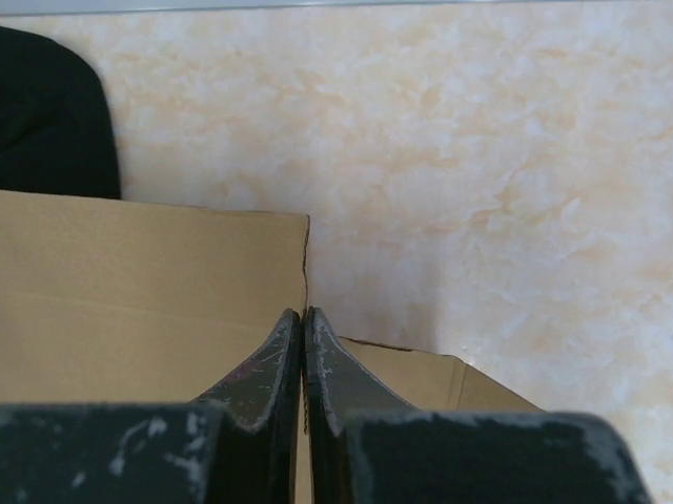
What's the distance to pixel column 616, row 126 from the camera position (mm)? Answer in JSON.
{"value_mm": 347}

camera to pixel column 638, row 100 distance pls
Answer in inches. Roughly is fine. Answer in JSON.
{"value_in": 14}

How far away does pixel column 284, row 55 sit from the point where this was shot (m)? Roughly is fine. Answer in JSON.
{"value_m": 0.38}

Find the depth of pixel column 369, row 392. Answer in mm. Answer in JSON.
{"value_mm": 82}

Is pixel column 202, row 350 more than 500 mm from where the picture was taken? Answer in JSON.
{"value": false}

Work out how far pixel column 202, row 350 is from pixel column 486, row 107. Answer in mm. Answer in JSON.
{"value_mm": 278}

